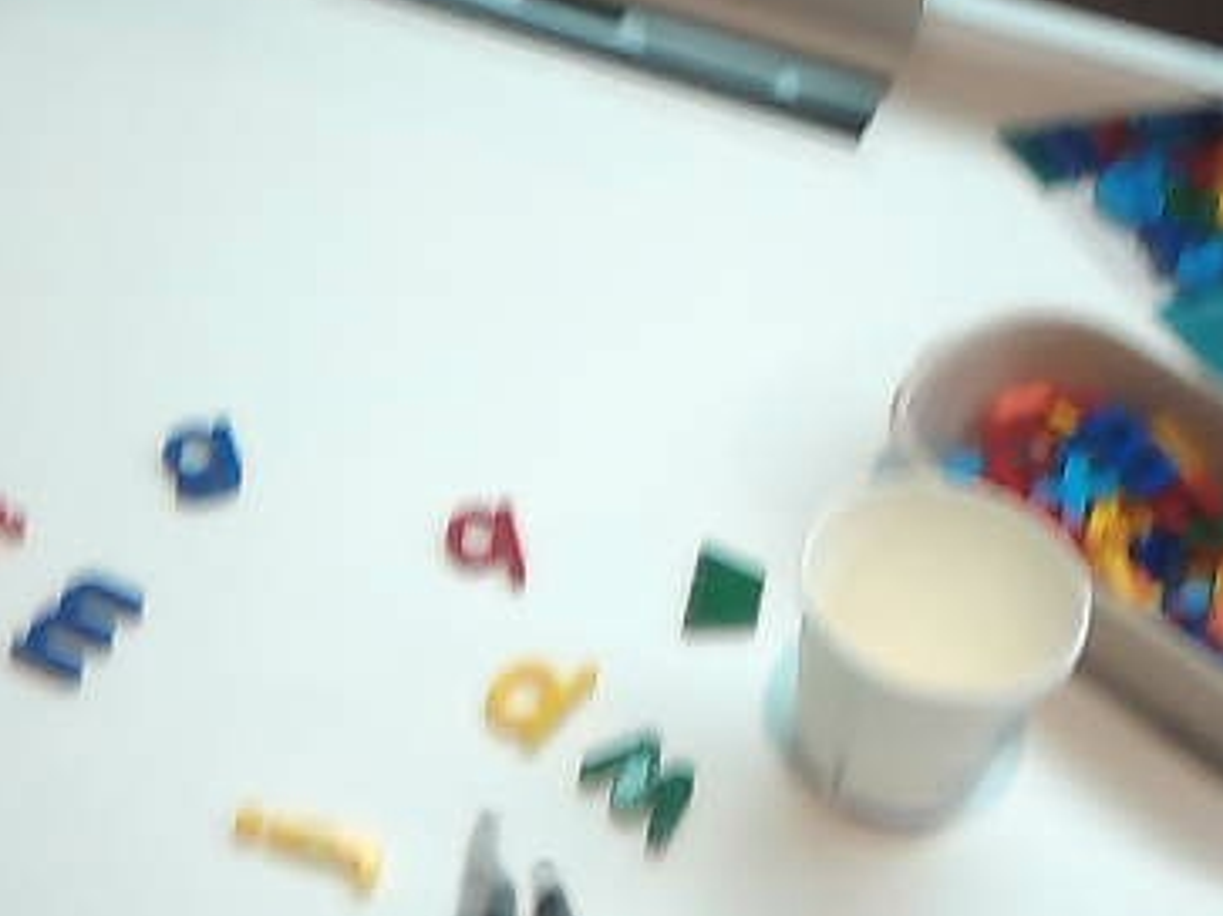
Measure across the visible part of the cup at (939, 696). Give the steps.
Actual size ≈ 9.1 cm
Edges: (931, 822), (953, 486)
Size in the image = √((953 − 931)² + (822 − 486)²) = 337 px
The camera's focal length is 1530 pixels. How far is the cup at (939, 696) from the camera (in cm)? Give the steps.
Depth = focal length × actual size ÷ size in the image = 1530 × 9.1 ÷ 337 = 41.3 cm
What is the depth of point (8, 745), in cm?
42.3
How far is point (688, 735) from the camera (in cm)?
44.9
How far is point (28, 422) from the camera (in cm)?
51.3
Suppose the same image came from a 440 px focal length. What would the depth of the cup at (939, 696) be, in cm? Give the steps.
Depth = focal length × actual size ÷ size in the image = 440 × 9.1 ÷ 337 = 11.9 cm
